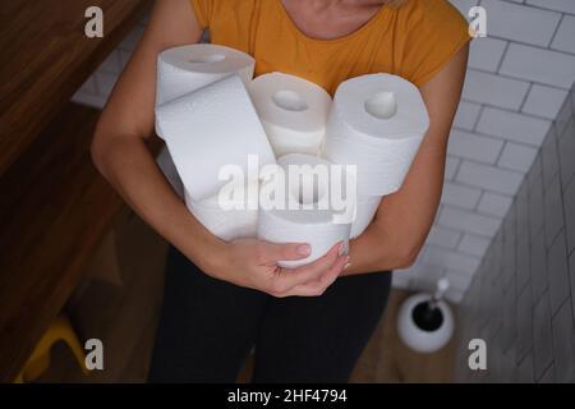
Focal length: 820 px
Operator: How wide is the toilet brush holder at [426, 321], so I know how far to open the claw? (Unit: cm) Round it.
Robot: 12 cm wide.
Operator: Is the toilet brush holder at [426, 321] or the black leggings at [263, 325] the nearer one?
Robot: The nearer one is the black leggings.
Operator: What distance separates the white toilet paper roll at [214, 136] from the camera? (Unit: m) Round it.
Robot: The white toilet paper roll at [214, 136] sits about 0.90 m away.
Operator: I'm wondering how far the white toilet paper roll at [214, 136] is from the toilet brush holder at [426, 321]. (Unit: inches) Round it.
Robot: 36 in
